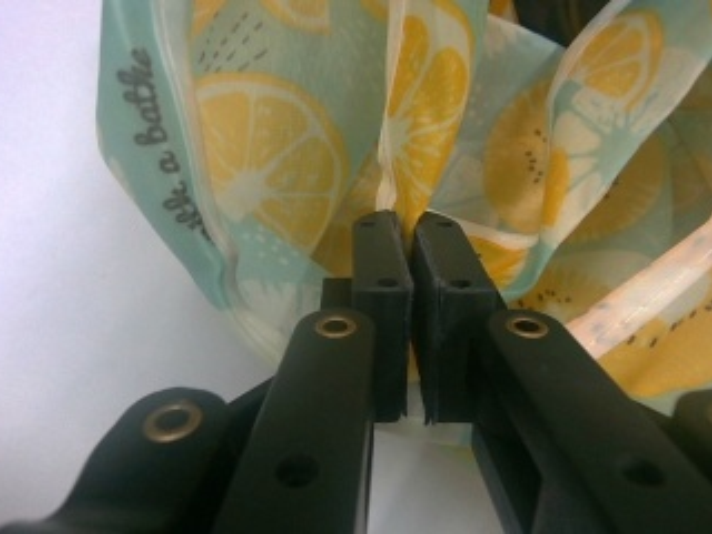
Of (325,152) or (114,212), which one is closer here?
(325,152)

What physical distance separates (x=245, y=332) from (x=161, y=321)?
2.8 cm

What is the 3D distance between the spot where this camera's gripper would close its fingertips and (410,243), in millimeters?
5

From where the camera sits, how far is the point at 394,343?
85 mm

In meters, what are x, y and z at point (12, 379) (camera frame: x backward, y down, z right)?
(-0.127, 0.029, -0.089)

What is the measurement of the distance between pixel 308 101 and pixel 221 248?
0.04 m

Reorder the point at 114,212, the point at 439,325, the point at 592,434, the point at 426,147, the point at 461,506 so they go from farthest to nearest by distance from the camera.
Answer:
1. the point at 114,212
2. the point at 461,506
3. the point at 426,147
4. the point at 439,325
5. the point at 592,434

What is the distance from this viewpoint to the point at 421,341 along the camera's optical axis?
92 millimetres

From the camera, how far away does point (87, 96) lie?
162 mm

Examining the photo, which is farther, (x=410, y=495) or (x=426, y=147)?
(x=410, y=495)

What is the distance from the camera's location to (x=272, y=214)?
0.12 metres

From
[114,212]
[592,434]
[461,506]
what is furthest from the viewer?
[114,212]

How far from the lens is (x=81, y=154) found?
15.4cm

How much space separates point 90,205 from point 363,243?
97 millimetres

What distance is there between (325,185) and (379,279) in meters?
0.04

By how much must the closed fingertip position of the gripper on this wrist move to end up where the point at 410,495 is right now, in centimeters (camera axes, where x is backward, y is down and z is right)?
(-1.7, 6.4, 0.6)

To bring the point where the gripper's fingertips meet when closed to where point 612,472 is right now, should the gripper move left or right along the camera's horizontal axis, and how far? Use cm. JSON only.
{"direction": "right", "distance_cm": 1.9}

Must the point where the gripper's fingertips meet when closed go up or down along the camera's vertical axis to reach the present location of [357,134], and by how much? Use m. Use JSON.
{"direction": "up", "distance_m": 0.028}

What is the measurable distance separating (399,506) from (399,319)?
6.6cm

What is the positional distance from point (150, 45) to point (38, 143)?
0.291 feet

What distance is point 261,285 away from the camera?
118 millimetres

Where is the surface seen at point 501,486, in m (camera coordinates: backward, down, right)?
(-0.072, 0.033, 0.022)

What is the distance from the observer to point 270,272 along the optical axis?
11.8 centimetres

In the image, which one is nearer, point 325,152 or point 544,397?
point 544,397

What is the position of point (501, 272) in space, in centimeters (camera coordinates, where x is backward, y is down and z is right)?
(-13.2, 0.2, 4.0)

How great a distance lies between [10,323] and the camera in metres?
0.13

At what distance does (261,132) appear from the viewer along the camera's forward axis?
11.3cm
